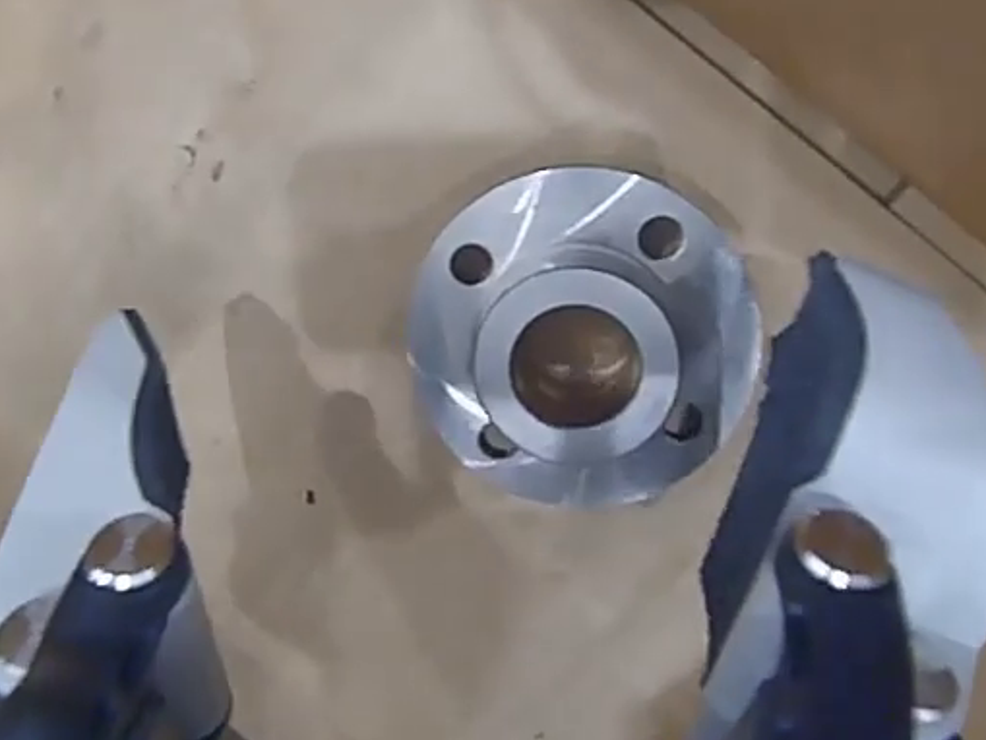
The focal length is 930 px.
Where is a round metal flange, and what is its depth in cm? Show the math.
Position in the image: (582, 355)
Edge pixels: (585, 167), (585, 506)
Apparent span = 506 - 167 = 339 px
True span ≈ 5.3 cm
Depth = focal length × true span / apparent span = 930 × 5.3 / 339 = 14.5 cm
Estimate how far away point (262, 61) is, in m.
0.15
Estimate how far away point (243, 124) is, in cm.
15.1
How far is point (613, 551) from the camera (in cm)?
15.5
